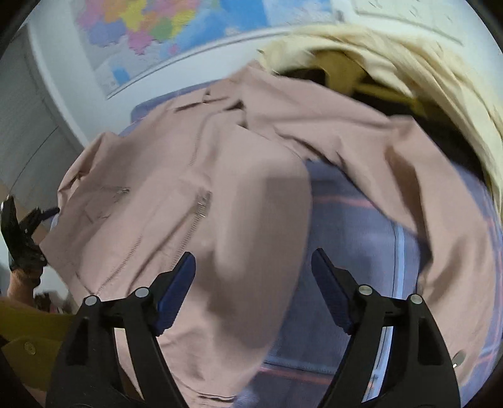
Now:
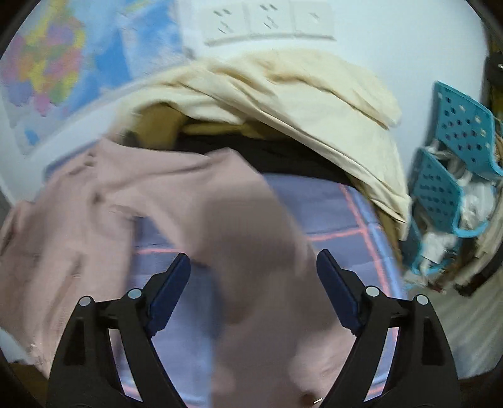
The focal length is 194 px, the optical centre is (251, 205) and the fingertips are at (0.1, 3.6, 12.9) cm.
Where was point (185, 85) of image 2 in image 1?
[354, 44]
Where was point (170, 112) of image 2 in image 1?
[351, 63]
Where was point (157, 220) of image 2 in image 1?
[352, 166]
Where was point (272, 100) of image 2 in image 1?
[456, 90]
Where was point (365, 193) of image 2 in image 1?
[491, 191]
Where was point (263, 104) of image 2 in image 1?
[450, 91]
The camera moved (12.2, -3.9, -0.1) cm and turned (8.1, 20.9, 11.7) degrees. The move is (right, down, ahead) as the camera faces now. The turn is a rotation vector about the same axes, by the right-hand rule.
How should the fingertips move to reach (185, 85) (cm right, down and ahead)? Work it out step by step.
Match in image 1: (354, 44)
Lens distortion: too large to triangulate
Depth by eye: about 20.4 cm
Right of the camera: about -8.6 cm
Down from the camera: about -15.5 cm
From the fingertips = (right, down, depth) - fingertips = (-8.6, -15.5, 20.4) - (0.1, 3.6, 12.9) = (-8.7, -19.1, 7.5) cm
Would the fingertips close on that exact spot? no
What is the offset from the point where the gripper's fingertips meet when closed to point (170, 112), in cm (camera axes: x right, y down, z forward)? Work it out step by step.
Match in image 1: (351, 63)
Lens distortion: too large to triangulate
Depth by eye: about 20.3 cm
Right of the camera: about -10.0 cm
Down from the camera: about -11.6 cm
From the fingertips = (right, down, depth) - fingertips = (-10.0, -11.6, 20.3) - (0.1, 3.6, 12.9) = (-10.1, -15.2, 7.4) cm
Would the fingertips close on that exact spot? no
